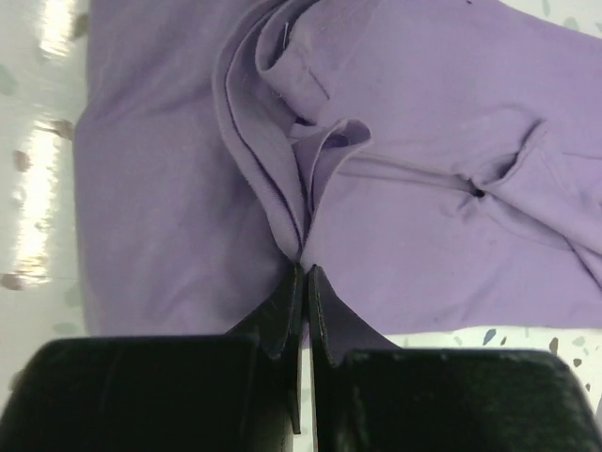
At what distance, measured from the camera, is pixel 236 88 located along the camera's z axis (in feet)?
0.514

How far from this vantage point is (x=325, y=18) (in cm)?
15.4

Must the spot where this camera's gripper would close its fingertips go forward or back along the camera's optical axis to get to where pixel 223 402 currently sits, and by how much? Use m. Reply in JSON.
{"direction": "back", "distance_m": 0.114}

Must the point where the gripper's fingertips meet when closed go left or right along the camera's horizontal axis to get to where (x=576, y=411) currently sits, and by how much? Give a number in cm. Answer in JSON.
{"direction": "right", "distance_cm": 2.4}

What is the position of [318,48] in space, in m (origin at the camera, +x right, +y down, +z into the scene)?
(0.004, -0.079, 0.159)

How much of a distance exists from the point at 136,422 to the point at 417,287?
255 mm

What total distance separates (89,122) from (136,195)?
0.039 m

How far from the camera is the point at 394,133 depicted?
238mm

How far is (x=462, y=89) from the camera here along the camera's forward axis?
25.2 cm

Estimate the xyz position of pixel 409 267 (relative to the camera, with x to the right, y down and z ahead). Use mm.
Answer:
(71, 25, 262)

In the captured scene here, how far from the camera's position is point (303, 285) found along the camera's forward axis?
12.8 cm

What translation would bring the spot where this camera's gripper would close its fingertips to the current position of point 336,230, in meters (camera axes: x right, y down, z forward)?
(0.019, -0.019, 0.089)

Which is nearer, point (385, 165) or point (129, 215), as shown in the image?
point (129, 215)

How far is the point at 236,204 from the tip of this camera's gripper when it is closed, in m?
0.060

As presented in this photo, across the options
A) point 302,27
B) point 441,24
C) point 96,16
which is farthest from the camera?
point 441,24

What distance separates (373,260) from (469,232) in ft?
0.259

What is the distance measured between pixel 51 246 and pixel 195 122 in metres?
0.097

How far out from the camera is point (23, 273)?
18.4 cm

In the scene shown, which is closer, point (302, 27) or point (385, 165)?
point (302, 27)

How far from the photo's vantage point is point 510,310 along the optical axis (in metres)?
0.297

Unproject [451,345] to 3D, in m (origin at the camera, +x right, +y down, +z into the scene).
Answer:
(0.112, 0.089, 0.289)

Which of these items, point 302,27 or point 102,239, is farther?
point 102,239

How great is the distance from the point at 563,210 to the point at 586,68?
11.4 centimetres

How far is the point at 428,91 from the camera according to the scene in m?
0.245

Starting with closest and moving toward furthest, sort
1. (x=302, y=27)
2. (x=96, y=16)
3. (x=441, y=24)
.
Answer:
(x=302, y=27)
(x=96, y=16)
(x=441, y=24)

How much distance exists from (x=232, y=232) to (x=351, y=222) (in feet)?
0.282

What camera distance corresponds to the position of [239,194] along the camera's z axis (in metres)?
0.186
